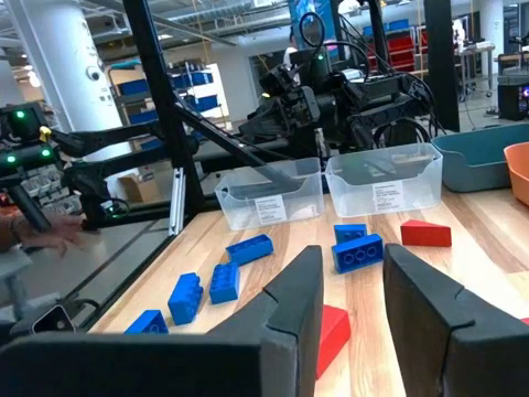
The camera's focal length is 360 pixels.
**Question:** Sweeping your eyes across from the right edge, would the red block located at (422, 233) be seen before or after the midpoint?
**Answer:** Before

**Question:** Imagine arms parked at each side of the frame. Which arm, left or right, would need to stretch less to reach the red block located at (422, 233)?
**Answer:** Right

